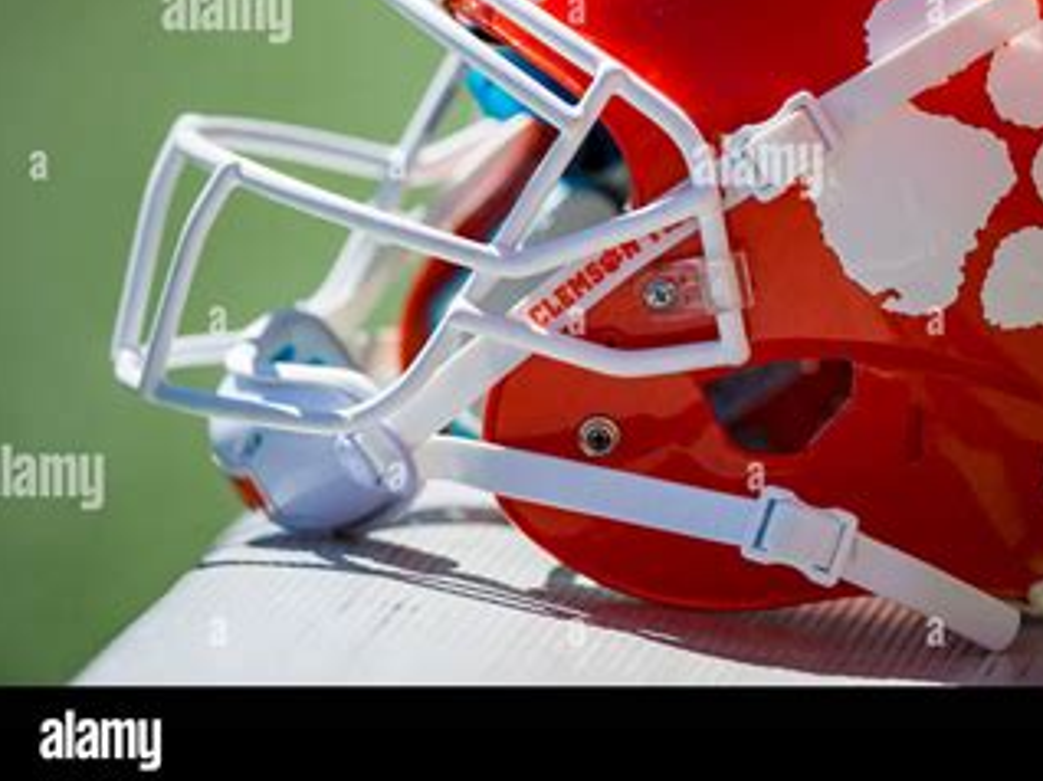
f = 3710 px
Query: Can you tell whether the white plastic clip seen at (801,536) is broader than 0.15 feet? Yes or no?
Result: no
